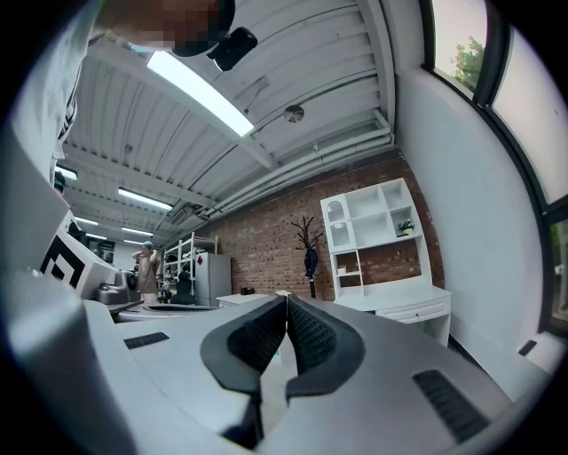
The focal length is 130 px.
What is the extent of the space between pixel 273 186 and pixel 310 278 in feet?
5.342

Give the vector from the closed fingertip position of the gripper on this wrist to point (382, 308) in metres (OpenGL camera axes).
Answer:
(0.727, -0.566, -0.689)

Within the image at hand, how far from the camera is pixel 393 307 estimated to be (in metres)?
0.757

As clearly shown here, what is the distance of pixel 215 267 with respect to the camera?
2289 mm

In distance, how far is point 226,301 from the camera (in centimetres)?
173.5

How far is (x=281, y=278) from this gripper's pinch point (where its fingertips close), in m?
2.078

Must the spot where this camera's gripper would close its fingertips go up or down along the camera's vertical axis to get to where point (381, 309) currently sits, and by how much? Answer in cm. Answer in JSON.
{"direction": "down", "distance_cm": 57.3}

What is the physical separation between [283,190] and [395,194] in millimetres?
1767

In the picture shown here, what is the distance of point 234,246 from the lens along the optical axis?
108.94 inches

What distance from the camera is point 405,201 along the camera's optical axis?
121.6 centimetres

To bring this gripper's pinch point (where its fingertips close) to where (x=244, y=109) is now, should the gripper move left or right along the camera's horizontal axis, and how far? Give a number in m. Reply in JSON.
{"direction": "left", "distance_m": 0.526}

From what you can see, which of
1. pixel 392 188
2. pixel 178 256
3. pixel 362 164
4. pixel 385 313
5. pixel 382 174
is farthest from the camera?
pixel 178 256

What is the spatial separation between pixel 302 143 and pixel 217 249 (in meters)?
2.957

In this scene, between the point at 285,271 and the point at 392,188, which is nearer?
the point at 392,188

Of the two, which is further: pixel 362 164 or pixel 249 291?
pixel 249 291

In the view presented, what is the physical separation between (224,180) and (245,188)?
26.21 inches

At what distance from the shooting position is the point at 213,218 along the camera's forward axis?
10.231 feet

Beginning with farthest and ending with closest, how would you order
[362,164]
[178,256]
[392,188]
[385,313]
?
[178,256]
[362,164]
[392,188]
[385,313]

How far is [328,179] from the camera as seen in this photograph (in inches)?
78.40

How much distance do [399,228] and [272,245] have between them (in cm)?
187.3

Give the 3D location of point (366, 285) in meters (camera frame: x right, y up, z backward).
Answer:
(0.933, -0.691, -1.377)

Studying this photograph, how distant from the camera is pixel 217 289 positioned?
2.196 metres

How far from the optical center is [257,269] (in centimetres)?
231.7

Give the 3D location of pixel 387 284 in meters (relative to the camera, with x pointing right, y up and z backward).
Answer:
(1.137, -0.653, -1.242)

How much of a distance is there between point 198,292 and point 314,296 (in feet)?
7.277

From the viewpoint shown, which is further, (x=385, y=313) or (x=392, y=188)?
(x=392, y=188)

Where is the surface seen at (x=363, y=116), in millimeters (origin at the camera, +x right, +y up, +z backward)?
(1084, 1573, -1425)
